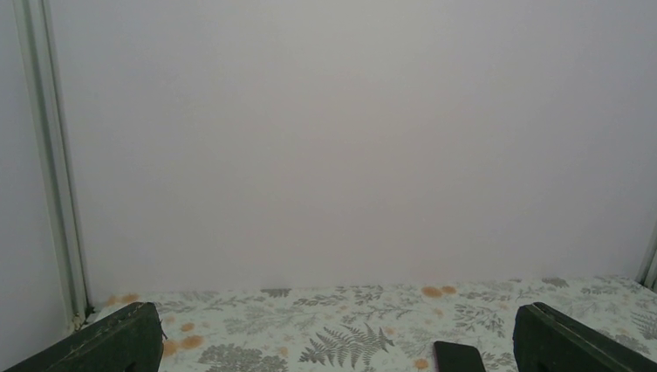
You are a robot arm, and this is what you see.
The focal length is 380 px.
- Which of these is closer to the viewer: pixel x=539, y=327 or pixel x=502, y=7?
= pixel x=539, y=327
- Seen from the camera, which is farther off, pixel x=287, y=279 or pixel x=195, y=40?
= pixel x=287, y=279
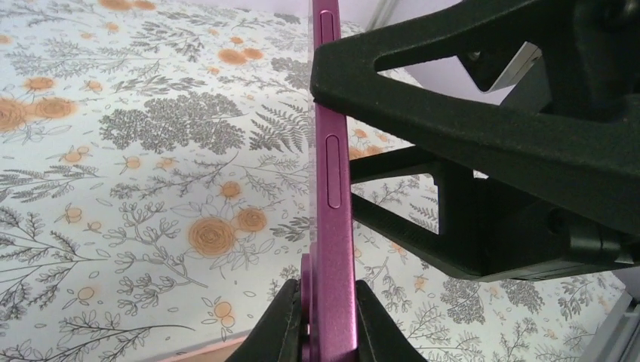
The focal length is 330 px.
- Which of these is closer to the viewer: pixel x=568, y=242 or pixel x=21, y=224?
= pixel x=568, y=242
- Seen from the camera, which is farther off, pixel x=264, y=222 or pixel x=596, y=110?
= pixel x=264, y=222
